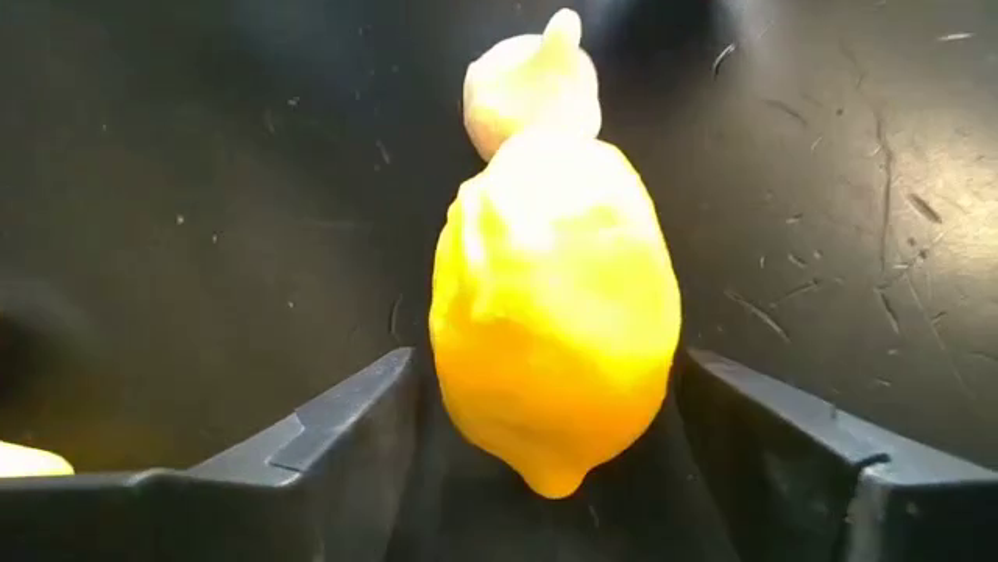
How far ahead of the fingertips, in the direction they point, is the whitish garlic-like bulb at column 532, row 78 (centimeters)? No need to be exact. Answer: 3 cm.
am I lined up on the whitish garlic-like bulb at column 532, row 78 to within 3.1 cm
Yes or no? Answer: No.
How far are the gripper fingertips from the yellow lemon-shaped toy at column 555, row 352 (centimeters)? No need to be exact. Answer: Roughly 3 cm.
